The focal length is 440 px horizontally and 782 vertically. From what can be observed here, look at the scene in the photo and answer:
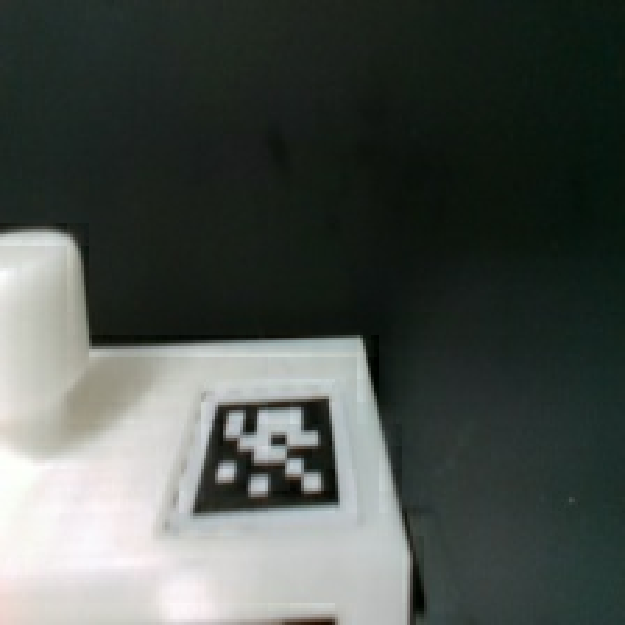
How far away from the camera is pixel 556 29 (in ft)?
0.319

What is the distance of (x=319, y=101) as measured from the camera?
100 millimetres

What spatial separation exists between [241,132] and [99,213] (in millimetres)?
36

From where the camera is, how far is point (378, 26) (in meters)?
0.097

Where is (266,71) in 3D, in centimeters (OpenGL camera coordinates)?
(-1.1, 3.0, -9.9)

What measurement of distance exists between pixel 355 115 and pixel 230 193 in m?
0.031

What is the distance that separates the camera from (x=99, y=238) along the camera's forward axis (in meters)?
0.106

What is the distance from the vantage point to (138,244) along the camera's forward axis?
0.106 m

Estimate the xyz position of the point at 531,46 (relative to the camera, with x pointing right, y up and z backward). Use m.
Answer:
(0.047, 0.032, -0.098)

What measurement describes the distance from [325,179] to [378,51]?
0.020 m

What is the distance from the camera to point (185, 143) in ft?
0.335

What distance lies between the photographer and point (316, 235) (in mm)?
105

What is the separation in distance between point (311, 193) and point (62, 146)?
0.058 meters

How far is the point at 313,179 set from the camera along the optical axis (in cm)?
10.3

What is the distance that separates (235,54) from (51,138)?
0.146 ft

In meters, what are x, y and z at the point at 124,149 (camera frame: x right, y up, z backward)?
(-0.045, 0.021, -0.103)

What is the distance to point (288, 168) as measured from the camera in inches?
4.03
